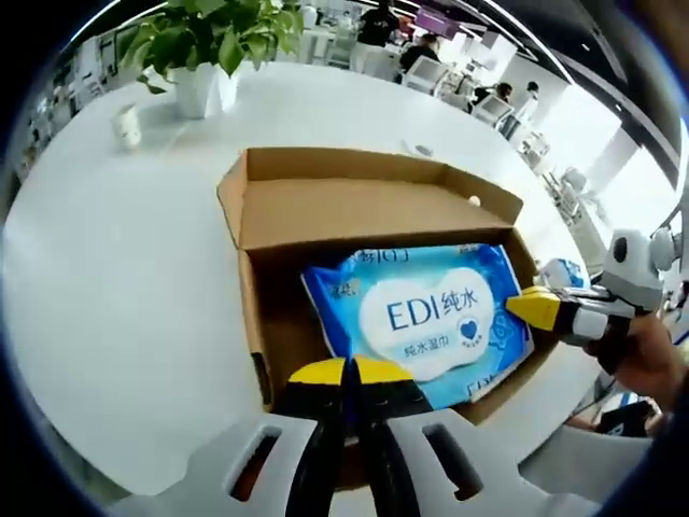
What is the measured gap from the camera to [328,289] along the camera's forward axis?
136mm

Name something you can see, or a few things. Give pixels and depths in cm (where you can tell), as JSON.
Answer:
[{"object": "open brown cardboard shoe box", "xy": [323, 206], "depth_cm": 19.4}, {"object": "white table", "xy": [108, 280]}, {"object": "potted plant", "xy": [206, 54]}, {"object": "small cup", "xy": [127, 124]}]

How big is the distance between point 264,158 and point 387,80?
2808mm

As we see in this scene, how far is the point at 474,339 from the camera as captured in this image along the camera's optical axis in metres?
0.137

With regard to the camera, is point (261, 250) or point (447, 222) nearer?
point (261, 250)

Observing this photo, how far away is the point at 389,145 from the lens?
1.327 ft

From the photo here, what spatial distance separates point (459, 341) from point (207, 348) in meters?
0.207

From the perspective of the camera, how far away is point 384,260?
15.0 centimetres

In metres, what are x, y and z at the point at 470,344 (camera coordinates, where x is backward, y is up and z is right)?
(-0.135, -0.060, 0.082)

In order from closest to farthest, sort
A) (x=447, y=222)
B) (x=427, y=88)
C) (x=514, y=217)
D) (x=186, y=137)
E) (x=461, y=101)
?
(x=447, y=222)
(x=514, y=217)
(x=186, y=137)
(x=427, y=88)
(x=461, y=101)

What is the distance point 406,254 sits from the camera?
0.154 m

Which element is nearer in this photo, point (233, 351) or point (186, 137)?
point (233, 351)

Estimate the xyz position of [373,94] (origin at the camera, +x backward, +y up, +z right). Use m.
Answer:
(-0.574, 0.507, 0.064)

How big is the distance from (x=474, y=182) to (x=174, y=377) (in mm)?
428

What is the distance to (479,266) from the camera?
167 millimetres

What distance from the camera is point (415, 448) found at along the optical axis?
43mm

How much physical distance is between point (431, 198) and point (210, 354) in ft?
0.945

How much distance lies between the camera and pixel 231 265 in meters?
0.211
